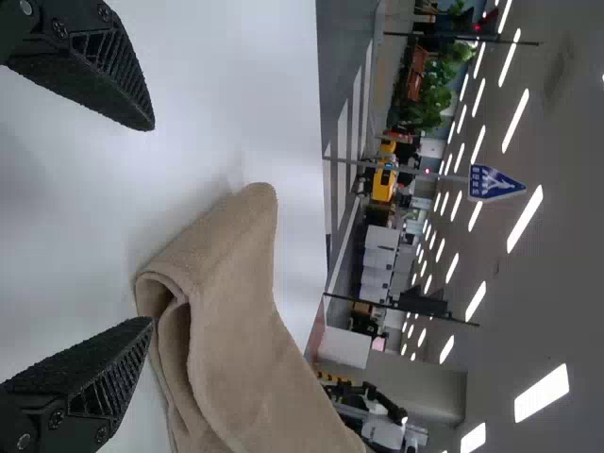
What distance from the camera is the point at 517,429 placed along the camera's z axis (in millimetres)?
4115

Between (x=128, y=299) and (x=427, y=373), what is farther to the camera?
(x=427, y=373)

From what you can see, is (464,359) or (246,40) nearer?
(246,40)

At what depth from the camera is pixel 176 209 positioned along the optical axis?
0.301m

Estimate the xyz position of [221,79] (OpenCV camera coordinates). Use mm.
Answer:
(-71, -127, 328)

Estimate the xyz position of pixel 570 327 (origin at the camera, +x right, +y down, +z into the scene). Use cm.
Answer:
(257.9, 100.8, 351.4)

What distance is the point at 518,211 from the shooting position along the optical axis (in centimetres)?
556.1

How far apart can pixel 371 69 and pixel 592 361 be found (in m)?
5.125

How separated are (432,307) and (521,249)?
1.474m

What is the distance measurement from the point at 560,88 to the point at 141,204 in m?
6.068

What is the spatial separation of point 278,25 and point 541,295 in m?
4.861

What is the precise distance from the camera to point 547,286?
13.571 feet

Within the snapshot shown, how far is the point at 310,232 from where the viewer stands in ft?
2.452

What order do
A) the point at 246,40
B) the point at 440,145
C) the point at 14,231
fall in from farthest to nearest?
the point at 440,145 → the point at 246,40 → the point at 14,231

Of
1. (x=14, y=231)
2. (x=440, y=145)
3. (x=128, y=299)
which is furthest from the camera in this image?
(x=440, y=145)

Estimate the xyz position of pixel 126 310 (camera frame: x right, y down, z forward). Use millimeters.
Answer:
(-125, 63, 265)

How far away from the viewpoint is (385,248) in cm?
894.1

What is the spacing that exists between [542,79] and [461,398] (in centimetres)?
524.8

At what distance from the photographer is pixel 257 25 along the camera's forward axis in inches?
14.56

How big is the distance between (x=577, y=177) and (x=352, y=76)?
2.958 meters

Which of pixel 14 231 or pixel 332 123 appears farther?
pixel 332 123

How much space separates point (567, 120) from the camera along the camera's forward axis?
444.9cm

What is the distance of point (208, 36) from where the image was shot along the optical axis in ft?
0.965
